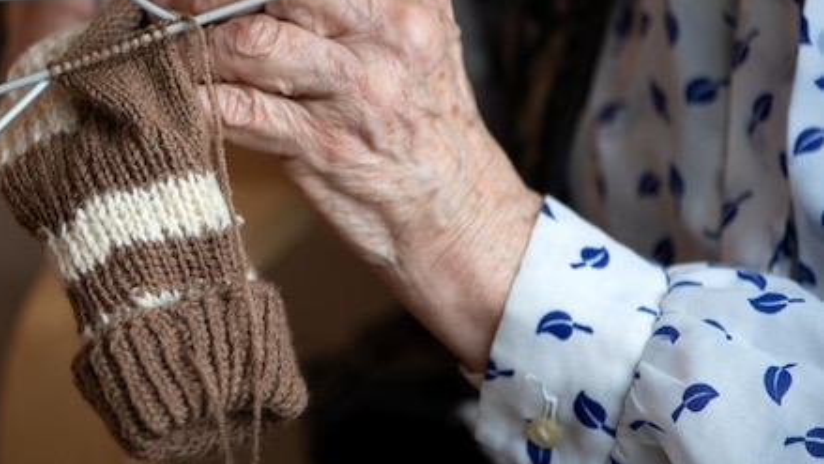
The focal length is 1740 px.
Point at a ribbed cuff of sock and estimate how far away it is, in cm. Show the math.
Pixel: (194, 372)
Opposite edges: (85, 397), (293, 350)
Size in the image = √((293 − 85)² + (397 − 350)²) = 213 px
Real size ≈ 6.6 cm
Distance = focal length × real size / size in the image = 1740 × 6.6 / 213 = 53.9 cm
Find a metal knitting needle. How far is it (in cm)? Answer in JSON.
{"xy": [44, 72], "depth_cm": 54.4}
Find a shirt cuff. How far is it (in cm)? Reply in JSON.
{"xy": [565, 352], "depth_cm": 61.3}
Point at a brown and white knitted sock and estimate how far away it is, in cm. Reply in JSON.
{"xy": [147, 243], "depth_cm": 53.9}
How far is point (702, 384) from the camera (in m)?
0.58
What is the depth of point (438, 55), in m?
0.59
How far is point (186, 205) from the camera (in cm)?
54.2
